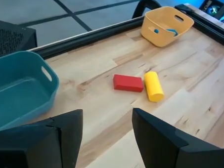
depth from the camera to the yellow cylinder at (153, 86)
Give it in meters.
0.33
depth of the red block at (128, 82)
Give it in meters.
0.33
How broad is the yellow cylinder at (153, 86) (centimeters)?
3
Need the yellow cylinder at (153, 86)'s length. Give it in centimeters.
7
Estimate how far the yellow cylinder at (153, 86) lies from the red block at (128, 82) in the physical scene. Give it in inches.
2
